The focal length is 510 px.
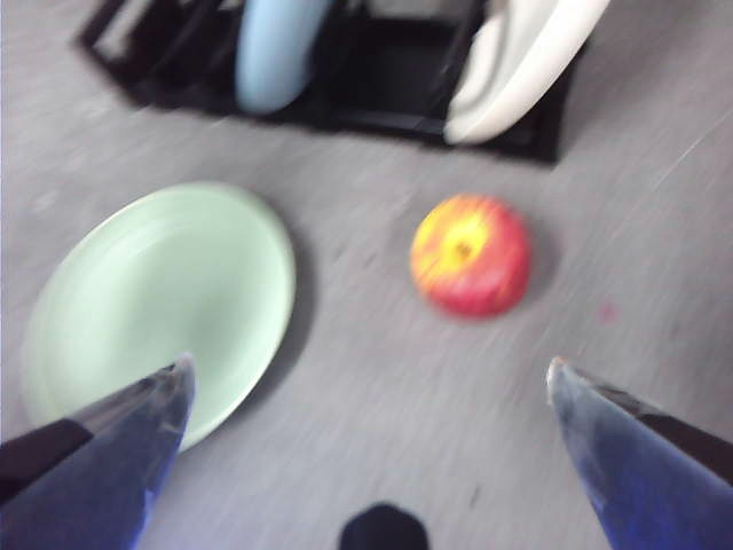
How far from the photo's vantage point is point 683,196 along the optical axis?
335 millimetres

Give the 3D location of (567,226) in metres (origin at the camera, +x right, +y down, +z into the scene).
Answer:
(0.128, -0.031, 0.345)

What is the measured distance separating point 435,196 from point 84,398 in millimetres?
292

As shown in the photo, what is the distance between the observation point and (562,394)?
0.125 meters

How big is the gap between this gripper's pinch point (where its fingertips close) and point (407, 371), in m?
0.201

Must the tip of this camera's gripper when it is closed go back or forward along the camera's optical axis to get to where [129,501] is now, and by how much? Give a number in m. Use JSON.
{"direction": "back", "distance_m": 0.033}

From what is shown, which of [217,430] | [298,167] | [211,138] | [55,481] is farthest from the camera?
[211,138]

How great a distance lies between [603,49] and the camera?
15.61 inches

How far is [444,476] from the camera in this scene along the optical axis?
29.9cm

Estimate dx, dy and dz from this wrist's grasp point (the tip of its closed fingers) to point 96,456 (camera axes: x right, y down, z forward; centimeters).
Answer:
(-4.8, 0.6, -4.4)

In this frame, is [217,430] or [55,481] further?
[217,430]

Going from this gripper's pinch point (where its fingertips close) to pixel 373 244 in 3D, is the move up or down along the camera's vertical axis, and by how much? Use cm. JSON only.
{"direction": "up", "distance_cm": 4.7}

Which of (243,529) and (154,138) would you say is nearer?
(243,529)

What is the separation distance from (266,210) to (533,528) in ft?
0.936

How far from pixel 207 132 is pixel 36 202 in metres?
0.173

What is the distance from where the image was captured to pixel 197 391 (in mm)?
353

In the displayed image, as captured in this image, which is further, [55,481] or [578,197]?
[578,197]

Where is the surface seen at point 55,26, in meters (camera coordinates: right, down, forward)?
(-0.366, -0.282, 0.590)

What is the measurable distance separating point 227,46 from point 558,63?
1.002 feet

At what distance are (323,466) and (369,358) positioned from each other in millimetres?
72

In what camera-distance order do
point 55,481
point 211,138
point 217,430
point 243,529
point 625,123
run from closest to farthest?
point 55,481
point 243,529
point 217,430
point 625,123
point 211,138

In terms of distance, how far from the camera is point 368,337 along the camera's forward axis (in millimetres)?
346

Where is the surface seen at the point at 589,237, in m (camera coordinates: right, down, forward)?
(0.139, -0.023, 0.338)

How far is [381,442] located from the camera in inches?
12.42

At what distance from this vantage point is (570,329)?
0.317 metres

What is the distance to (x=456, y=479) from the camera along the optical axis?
0.975 feet

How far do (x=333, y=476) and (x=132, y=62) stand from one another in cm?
40.0
